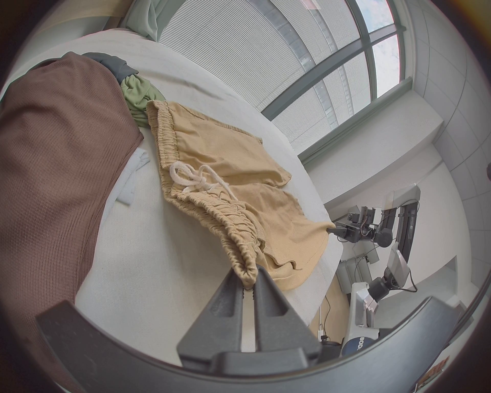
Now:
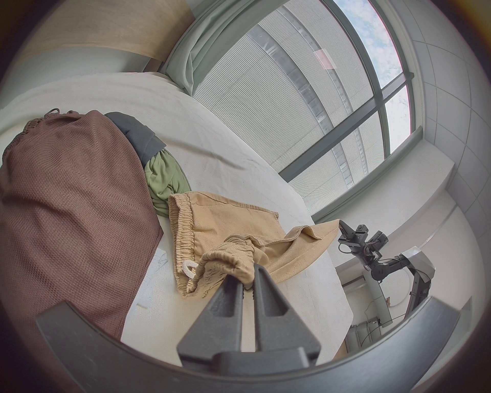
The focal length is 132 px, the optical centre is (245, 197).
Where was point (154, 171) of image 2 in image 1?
[129, 85]
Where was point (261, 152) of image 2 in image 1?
[239, 91]
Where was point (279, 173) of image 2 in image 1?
[260, 112]
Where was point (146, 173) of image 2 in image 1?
[122, 88]
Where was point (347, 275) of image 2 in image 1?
[336, 213]
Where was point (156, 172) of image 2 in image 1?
[131, 86]
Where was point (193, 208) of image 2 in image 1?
[172, 113]
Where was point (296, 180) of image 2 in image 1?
[279, 120]
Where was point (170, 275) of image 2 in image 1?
[154, 173]
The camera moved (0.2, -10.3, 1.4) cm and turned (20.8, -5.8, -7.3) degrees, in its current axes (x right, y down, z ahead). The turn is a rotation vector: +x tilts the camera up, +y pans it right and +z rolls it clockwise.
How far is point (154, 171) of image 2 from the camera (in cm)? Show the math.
In image 1: (129, 85)
Lens distortion: too large to triangulate
Depth ≈ 20.4 cm
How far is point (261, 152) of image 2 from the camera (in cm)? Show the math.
In image 1: (239, 91)
Lens distortion: too large to triangulate
Depth ≈ 132.1 cm
